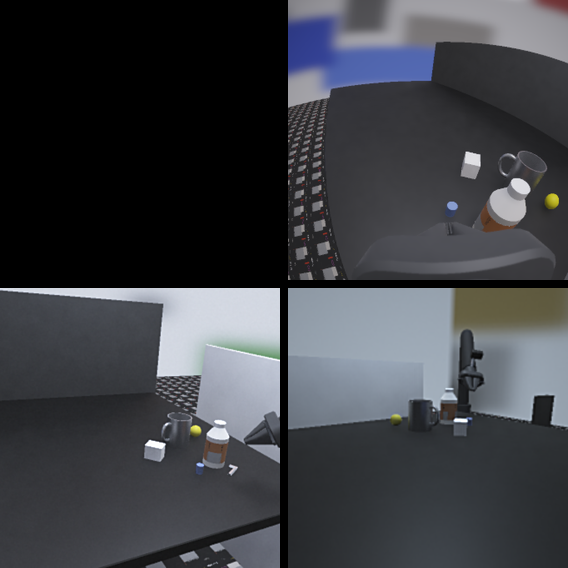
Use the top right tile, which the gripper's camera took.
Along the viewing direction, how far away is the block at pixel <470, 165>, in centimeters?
34.6
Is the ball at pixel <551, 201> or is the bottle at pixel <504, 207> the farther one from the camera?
ball
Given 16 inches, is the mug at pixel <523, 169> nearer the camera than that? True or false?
true
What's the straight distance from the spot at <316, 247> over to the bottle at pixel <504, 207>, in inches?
47.6
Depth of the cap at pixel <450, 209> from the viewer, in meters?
0.252
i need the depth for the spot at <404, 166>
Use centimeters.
38.0
